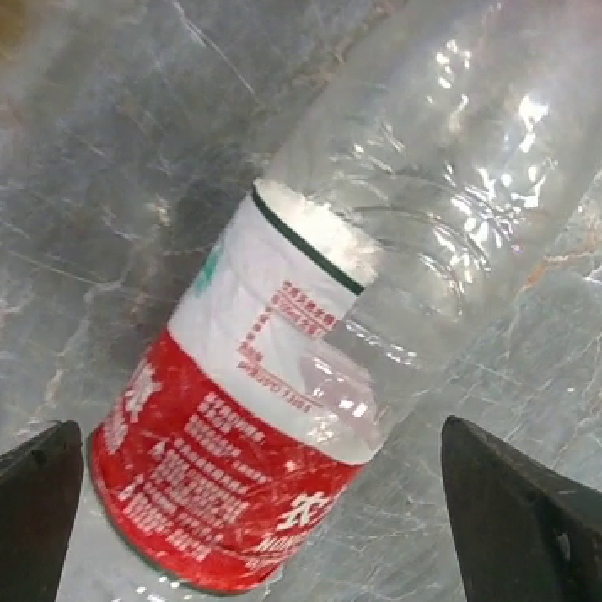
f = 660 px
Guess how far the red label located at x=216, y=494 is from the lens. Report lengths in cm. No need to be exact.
15 cm
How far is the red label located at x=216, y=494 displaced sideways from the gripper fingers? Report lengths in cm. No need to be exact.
left by 1 cm
